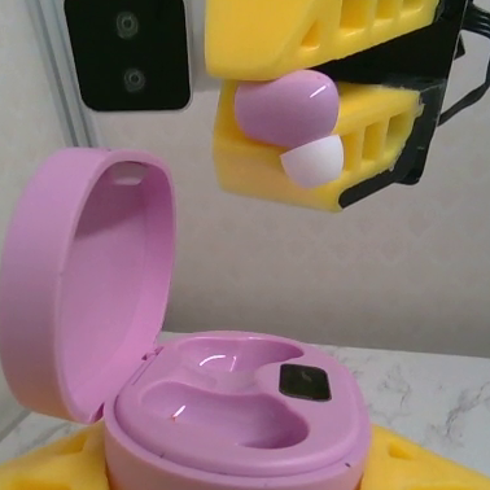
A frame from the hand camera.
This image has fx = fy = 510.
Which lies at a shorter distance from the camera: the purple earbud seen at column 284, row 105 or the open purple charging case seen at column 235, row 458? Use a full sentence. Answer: Between the purple earbud seen at column 284, row 105 and the open purple charging case seen at column 235, row 458, the one that comes first in depth is the open purple charging case.
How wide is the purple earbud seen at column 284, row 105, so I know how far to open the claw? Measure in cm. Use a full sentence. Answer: The purple earbud seen at column 284, row 105 measures 1.6 centimeters across.
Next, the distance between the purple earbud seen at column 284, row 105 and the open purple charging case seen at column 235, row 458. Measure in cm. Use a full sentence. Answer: The distance of the purple earbud seen at column 284, row 105 from the open purple charging case seen at column 235, row 458 is about 6.6 centimeters.
